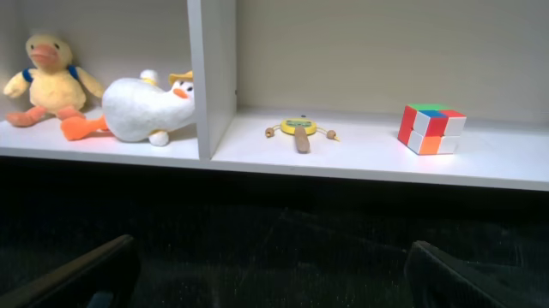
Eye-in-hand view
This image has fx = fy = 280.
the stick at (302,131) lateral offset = right 32 millimetres
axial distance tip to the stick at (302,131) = 271 millimetres
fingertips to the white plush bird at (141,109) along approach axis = 226 millimetres
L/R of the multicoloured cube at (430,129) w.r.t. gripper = right
